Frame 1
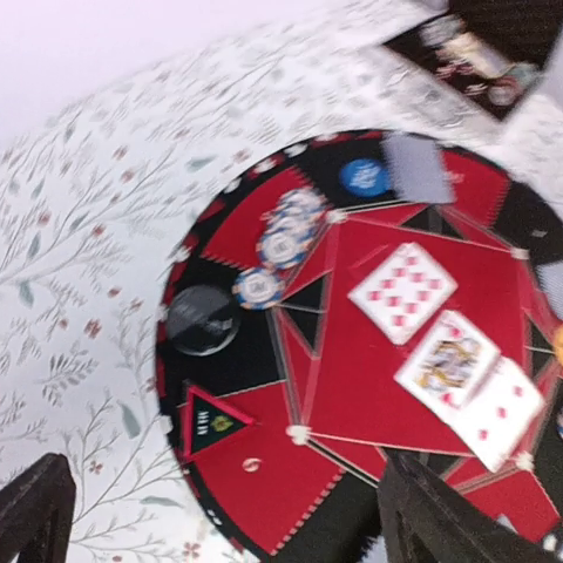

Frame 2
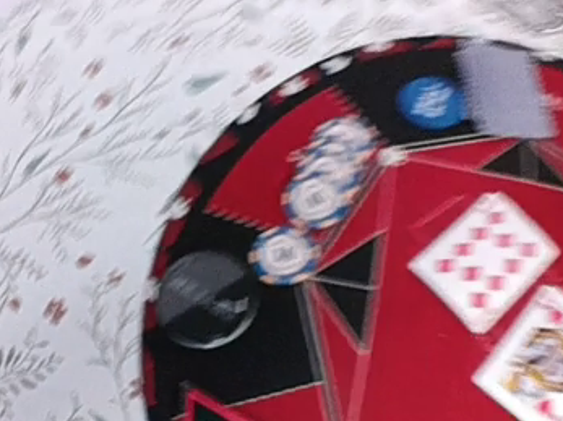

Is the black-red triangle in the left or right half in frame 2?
right
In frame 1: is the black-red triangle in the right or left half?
right
